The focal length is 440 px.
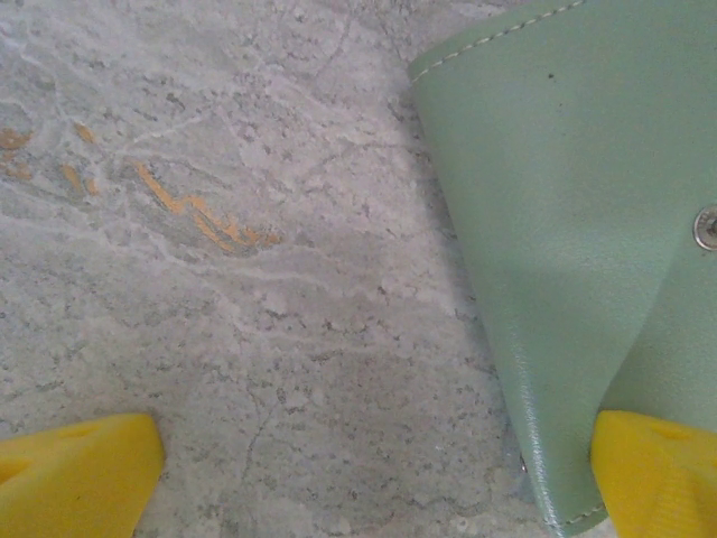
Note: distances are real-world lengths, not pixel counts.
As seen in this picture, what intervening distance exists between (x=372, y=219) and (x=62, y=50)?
72 mm

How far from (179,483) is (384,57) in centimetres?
10.2

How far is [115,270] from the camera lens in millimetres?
91

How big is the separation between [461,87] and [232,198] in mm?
51

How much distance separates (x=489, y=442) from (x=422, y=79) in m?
0.080

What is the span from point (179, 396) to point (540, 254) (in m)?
0.079

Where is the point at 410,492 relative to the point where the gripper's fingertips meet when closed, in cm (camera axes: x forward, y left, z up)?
(0.6, -0.9, -1.6)

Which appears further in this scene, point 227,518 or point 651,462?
point 227,518

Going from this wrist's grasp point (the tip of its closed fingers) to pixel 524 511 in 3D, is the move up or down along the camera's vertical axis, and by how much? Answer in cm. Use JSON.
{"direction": "down", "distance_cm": 2.2}

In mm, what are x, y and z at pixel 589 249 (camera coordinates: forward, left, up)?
(83, -43, 4)

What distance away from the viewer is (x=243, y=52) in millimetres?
93

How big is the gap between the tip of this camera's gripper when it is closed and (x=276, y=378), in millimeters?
23

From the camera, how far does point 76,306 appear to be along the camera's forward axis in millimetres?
90

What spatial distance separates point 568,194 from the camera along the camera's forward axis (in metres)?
0.082

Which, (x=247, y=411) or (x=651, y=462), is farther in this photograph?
(x=247, y=411)

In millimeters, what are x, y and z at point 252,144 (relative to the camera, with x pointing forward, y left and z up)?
(93, 24, 27)

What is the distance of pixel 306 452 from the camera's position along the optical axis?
0.096 meters

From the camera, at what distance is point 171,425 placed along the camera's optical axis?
0.305 feet

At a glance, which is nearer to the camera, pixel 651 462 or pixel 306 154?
pixel 651 462

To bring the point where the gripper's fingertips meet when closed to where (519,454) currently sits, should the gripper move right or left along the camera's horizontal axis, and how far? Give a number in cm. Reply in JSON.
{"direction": "right", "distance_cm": 3.5}

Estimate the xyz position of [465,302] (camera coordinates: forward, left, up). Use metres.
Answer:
(0.100, -0.023, -0.007)

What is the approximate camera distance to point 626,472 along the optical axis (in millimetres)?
81

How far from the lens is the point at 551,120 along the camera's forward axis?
0.263 feet

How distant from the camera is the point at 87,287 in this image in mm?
90
